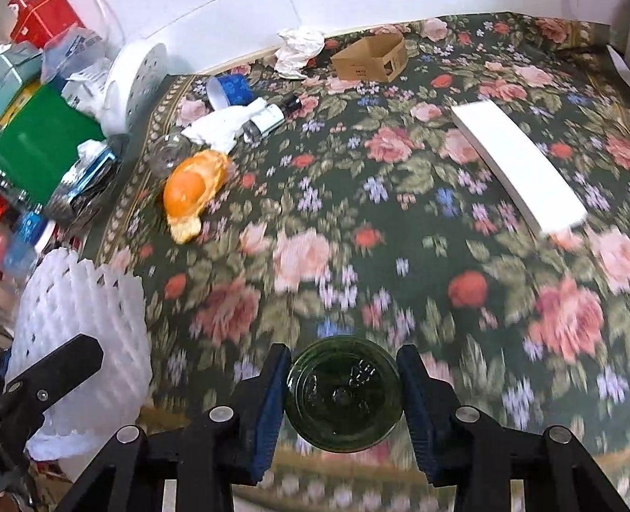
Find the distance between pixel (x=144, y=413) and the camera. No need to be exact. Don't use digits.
twenty-three centimetres
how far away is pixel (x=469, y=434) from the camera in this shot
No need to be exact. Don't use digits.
six centimetres
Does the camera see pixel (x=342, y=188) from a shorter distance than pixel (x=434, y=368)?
no
